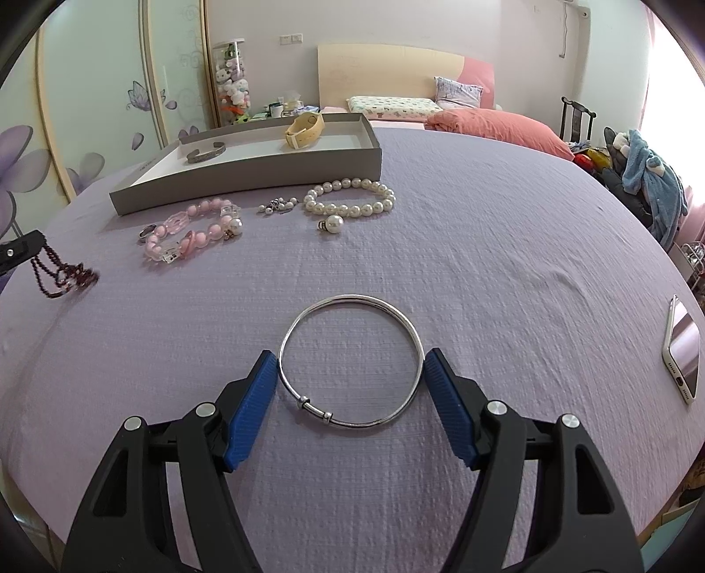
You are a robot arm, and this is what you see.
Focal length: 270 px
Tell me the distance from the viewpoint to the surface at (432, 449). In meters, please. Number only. 0.095
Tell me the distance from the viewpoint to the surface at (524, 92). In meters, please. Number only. 1.674
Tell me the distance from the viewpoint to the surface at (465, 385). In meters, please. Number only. 0.085
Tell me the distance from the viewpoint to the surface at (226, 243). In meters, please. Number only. 0.189
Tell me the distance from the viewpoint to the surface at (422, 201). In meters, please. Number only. 0.227
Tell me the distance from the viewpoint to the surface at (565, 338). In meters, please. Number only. 0.127
